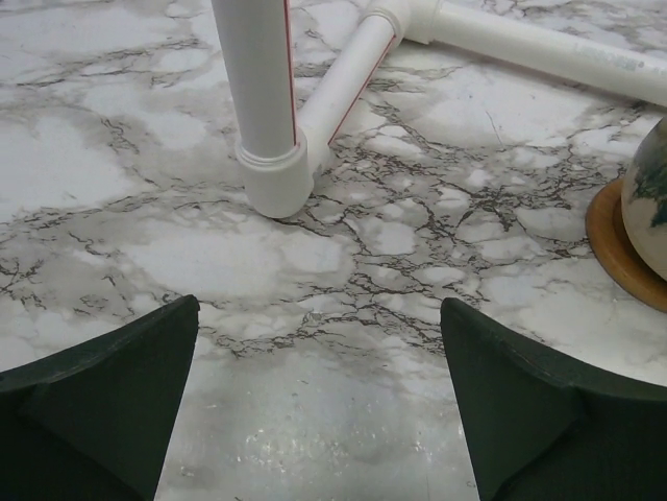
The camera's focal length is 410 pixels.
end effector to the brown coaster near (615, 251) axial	5.4 centimeters.
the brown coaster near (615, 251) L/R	Right.
